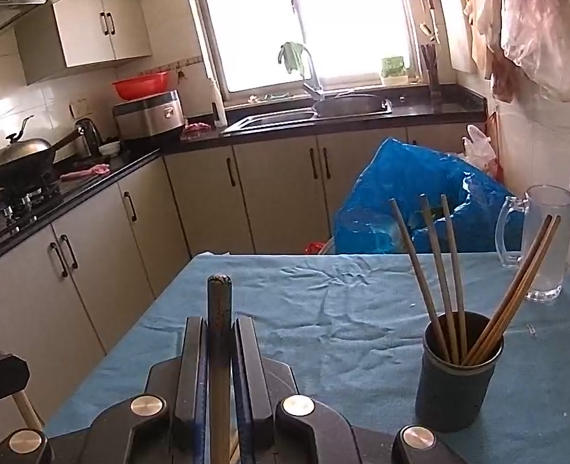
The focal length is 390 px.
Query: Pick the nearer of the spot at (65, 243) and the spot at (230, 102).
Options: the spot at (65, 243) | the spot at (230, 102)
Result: the spot at (65, 243)
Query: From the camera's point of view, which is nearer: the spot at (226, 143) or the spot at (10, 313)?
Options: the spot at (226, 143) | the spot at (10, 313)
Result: the spot at (10, 313)
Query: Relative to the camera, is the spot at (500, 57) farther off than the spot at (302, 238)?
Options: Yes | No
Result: No
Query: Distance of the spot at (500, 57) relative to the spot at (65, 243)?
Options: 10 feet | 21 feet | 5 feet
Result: 5 feet
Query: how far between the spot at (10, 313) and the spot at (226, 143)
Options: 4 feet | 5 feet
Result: 4 feet
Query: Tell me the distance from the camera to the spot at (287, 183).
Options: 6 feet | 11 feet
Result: 6 feet
